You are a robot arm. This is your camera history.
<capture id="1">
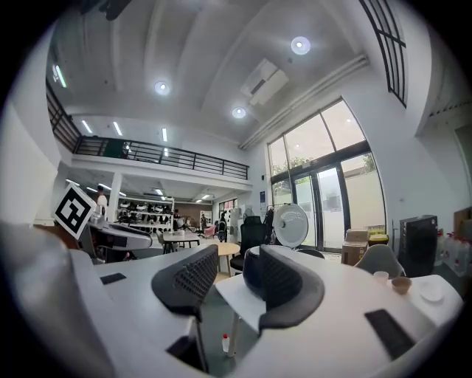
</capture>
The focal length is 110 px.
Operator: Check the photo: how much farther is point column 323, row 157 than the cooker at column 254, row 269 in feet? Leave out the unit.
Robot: 8.6
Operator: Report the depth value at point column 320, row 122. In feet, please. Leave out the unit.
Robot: 10.5
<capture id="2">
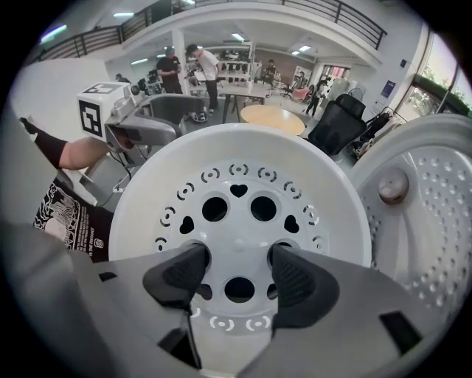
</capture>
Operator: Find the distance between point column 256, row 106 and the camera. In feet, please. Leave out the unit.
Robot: 3.6
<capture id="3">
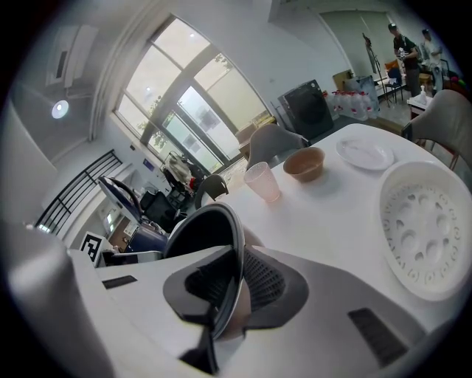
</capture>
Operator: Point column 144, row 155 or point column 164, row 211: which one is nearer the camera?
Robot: point column 164, row 211
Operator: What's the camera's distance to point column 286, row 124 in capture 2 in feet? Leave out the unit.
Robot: 3.0
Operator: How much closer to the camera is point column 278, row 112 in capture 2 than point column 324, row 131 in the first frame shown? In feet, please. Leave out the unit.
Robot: 6.7
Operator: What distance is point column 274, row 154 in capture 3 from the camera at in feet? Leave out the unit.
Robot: 3.2
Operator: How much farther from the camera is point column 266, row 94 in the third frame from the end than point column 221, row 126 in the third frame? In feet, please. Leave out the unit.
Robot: 1.8
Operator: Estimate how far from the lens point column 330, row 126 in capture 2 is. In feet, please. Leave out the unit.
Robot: 3.3
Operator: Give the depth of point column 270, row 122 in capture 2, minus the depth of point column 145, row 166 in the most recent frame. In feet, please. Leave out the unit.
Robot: -9.3
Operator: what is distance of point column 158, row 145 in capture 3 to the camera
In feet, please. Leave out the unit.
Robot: 11.4
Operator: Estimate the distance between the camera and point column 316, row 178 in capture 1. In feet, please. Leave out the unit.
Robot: 11.0
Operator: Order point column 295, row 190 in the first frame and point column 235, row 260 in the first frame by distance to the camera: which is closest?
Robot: point column 235, row 260 in the first frame
